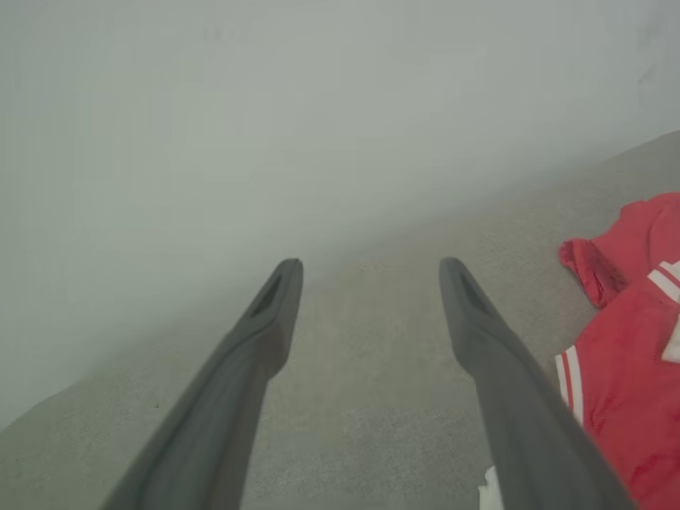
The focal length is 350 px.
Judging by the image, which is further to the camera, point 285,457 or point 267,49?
point 267,49

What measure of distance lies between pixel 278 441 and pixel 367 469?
76mm

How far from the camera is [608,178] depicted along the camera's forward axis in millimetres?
428

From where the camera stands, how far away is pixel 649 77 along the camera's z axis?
59.1 cm

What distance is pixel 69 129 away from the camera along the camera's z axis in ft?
1.38

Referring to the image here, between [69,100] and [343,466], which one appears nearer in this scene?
[343,466]

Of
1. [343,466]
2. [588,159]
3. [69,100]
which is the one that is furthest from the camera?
[588,159]

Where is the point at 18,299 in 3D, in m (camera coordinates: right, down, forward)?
(-0.446, 0.061, 0.524)

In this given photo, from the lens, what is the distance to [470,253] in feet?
1.26

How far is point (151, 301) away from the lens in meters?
0.58

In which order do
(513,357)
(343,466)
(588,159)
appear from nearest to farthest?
(513,357)
(343,466)
(588,159)

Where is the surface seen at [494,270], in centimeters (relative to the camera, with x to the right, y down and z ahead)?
(16.4, 1.6, 35.2)

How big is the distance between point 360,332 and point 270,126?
0.30 metres

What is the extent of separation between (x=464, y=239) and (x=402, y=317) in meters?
0.14

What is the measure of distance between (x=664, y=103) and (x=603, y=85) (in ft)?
0.72

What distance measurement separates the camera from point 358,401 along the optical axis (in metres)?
0.29

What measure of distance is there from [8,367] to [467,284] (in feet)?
2.49

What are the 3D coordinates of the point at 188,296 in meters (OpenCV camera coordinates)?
(-0.243, 0.066, 0.597)

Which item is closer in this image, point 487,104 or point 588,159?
point 487,104

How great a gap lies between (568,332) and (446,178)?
1.251 ft

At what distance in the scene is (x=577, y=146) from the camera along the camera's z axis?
63.9 cm

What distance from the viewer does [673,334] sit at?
193 mm

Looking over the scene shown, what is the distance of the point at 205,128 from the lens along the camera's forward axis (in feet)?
1.50
